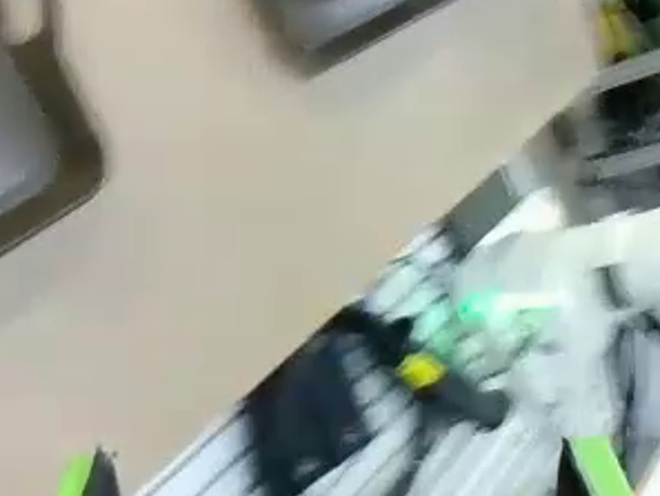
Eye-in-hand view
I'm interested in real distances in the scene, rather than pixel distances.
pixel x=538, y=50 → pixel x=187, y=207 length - 0.49 m
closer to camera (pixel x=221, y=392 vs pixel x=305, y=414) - pixel x=221, y=392
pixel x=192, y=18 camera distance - 0.55 m
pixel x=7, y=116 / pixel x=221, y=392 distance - 0.22 m
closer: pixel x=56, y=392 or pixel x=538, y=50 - pixel x=56, y=392
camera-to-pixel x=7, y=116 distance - 0.45 m
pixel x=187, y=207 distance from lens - 0.53 m
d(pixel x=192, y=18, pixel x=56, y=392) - 0.27 m
